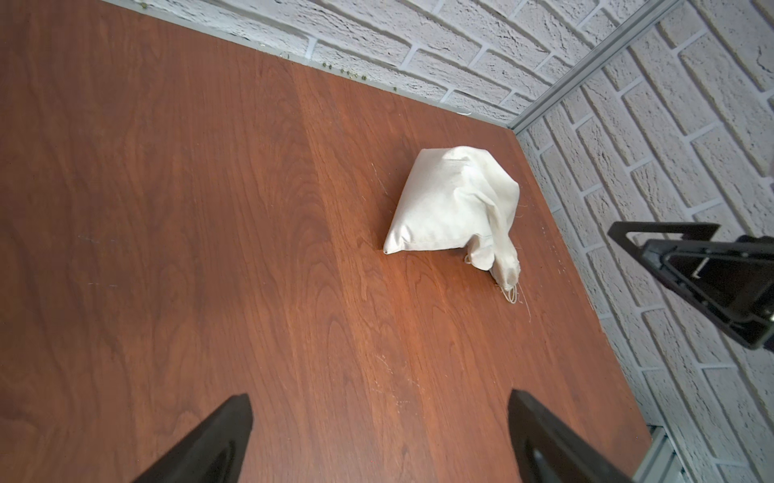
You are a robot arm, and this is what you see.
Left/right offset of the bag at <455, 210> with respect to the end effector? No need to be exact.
Estimate: 3 in right.
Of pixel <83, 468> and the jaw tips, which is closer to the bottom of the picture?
Pixel <83, 468> is nearer the bottom of the picture than the jaw tips.
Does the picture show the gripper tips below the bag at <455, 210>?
Yes.
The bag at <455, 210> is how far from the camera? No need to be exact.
Maybe 13 in.
